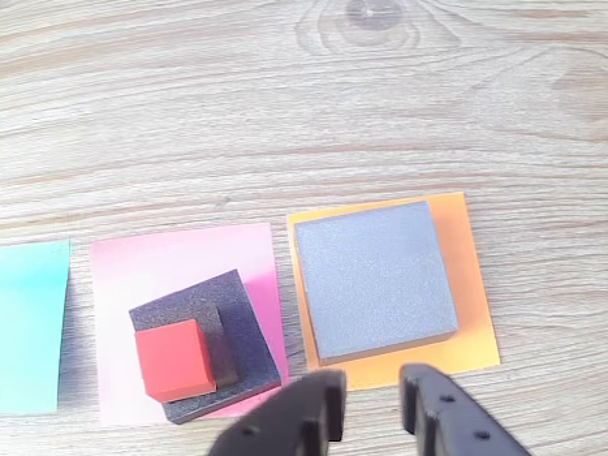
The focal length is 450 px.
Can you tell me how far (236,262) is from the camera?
351 millimetres

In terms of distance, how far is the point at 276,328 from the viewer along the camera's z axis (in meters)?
0.334

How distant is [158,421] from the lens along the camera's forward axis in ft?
1.083

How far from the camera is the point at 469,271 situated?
0.339m

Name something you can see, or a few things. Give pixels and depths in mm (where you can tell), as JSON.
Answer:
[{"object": "pink paper", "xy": [173, 266], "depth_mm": 353}, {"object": "dark block", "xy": [253, 358]}, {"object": "orange paper square", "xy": [474, 312], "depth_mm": 329}, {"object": "large grey block", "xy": [374, 279]}, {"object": "tiny red cube", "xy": [173, 361]}]
